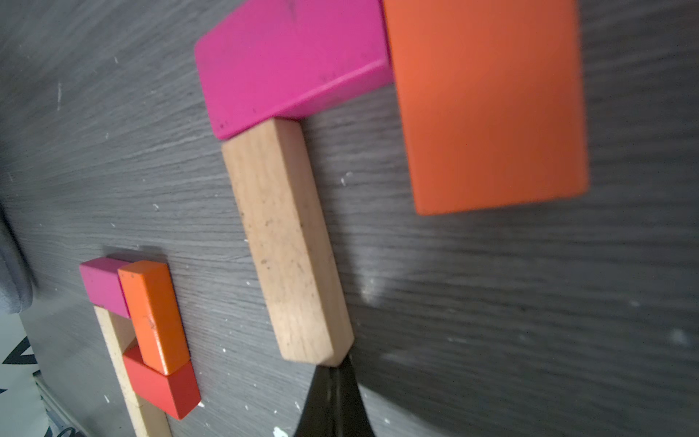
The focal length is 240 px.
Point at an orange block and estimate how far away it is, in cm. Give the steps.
Pixel: (144, 276)
Edge pixels: (133, 323), (178, 311)
Size in pixels = √((178 - 133)² + (323 - 311)²) = 47 px
True size ≈ 2.6 cm
Depth = focal length · true size / size in pixels = 240 · 2.6 / 47 = 13.3 cm
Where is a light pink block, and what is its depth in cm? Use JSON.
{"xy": [292, 56], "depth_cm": 6.1}
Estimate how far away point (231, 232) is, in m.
0.108
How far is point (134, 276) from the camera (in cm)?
13.2
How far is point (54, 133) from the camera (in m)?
0.172
